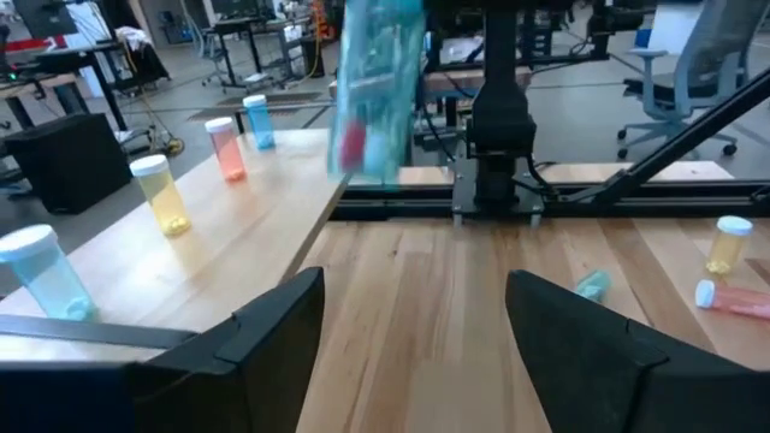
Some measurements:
- In standard pixel coordinates, does the white cap at (25, 242) have a larger x-coordinate than the yellow bottle at (150, 170)? Answer in JSON.
- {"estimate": "no"}
- Sweeping sideways from the photo's centre, which direction gets you to the edge without ever passing the white cap at (25, 242), right or left? Answer in JSON.
- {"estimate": "right"}
- Would turning the camera to the right make the yellow bottle at (150, 170) drift toward the edge of the frame? Answer in JSON.
- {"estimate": "yes"}
- With pixel rows counted downward from the top edge, which has the larger row number, the yellow bottle at (150, 170) or the white cap at (25, 242)? Answer in JSON.
- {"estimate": "the white cap"}
